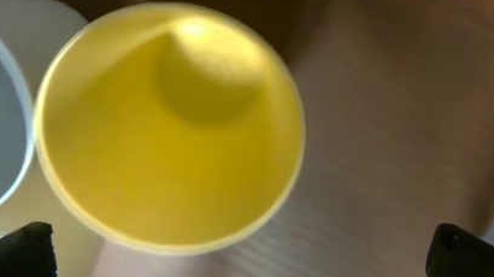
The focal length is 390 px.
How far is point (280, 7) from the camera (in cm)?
18.1
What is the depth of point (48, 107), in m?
0.114
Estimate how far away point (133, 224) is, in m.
0.124
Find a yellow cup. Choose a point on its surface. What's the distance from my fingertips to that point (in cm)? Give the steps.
Where the fingertips would meet: pixel (232, 245), depth ≈ 9.5 cm
Yellow cup: pixel (169, 122), depth ≈ 18.9 cm
Ahead = object depth − fingertip depth = 18.9 − 9.5 = 9.4 cm
Right of the fingertips ≈ -3.1 cm
Down from the fingertips ≈ -2.6 cm
Total distance = √(ahead² + right² + down²) = √(9.4² + (-3.1)² + (-2.6)²) = 10.2 cm
